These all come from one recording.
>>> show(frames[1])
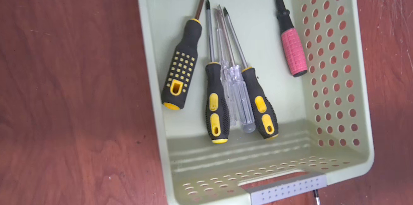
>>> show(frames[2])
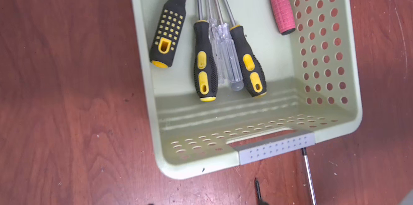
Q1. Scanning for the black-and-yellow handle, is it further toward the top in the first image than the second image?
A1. no

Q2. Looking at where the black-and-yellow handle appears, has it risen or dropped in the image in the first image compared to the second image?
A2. dropped

